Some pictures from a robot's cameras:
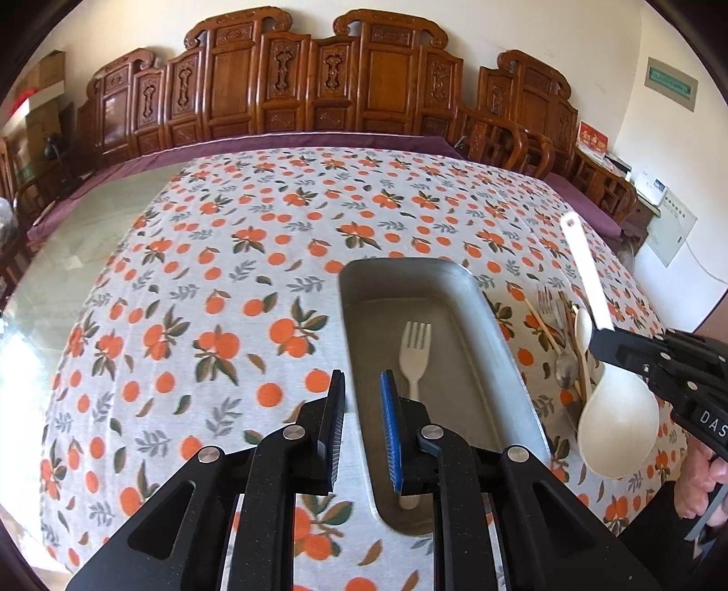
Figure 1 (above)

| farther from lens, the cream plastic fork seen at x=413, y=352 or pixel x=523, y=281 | pixel x=523, y=281 |
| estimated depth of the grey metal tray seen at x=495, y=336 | 8 inches |
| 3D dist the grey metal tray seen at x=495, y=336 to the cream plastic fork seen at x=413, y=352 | 3 inches |
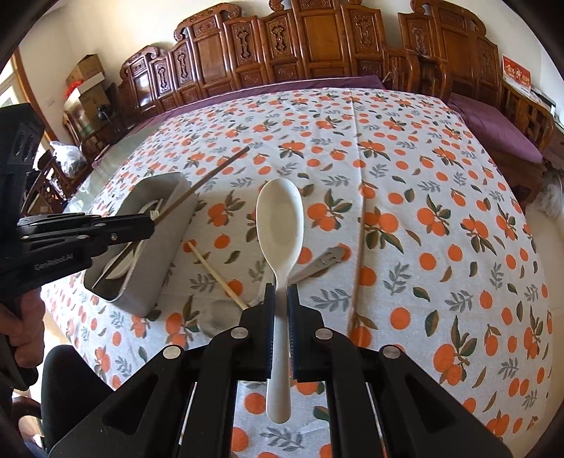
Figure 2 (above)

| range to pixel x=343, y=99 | 18 inches |
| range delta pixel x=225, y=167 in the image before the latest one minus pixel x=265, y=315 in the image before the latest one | 9 inches |
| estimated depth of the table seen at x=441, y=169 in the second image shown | 10 inches |
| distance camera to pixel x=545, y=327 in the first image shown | 11 inches |
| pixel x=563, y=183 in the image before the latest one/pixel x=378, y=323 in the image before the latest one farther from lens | pixel x=563, y=183 in the image before the latest one |
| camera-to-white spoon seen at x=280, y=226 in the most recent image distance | 6 inches |
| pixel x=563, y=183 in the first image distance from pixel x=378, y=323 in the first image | 56 inches |
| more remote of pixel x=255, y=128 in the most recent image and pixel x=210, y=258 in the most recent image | pixel x=255, y=128 in the most recent image |
